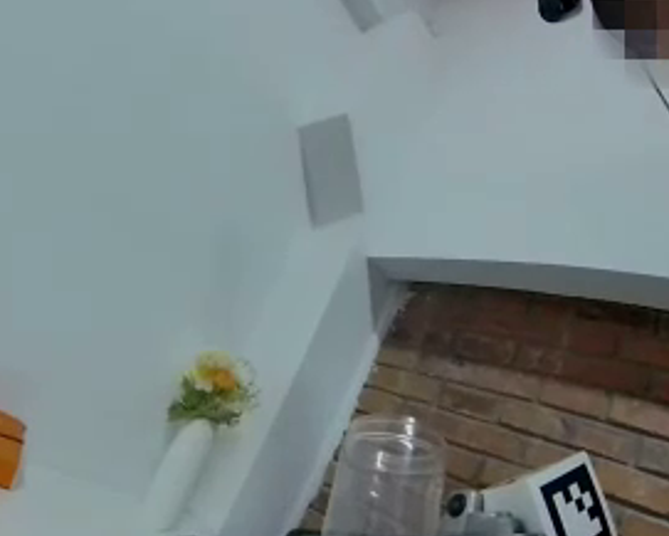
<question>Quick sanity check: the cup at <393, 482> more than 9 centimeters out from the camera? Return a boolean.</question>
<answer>true</answer>
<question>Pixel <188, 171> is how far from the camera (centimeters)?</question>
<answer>66.9 centimeters or so.</answer>
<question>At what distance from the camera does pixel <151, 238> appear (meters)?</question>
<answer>Around 0.608 meters.</answer>
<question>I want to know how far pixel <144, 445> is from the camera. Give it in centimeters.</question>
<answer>Around 56.4 centimeters.</answer>
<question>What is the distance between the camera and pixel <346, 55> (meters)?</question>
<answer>1.006 meters.</answer>
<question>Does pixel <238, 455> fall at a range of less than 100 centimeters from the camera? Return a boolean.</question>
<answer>true</answer>
